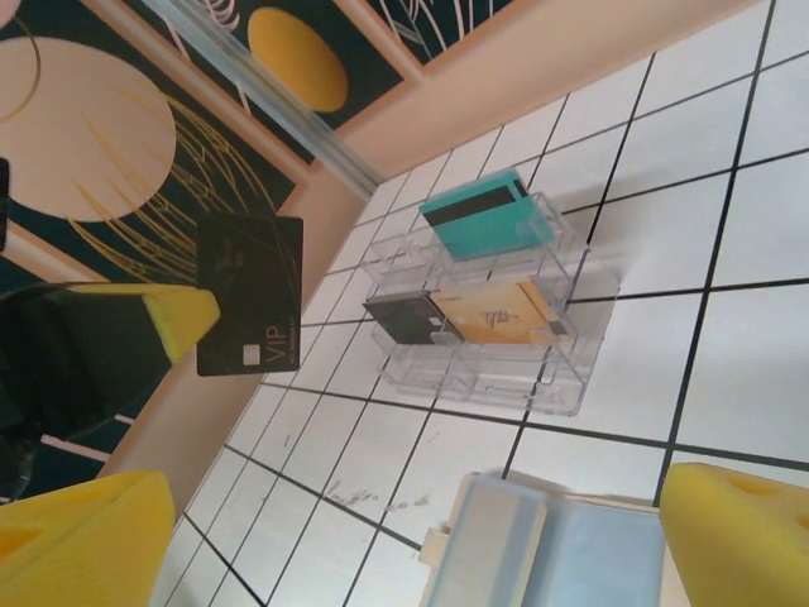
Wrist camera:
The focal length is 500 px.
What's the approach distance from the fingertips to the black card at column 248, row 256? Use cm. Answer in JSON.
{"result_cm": 17.3}
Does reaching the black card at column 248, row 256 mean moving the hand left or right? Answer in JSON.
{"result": "left"}
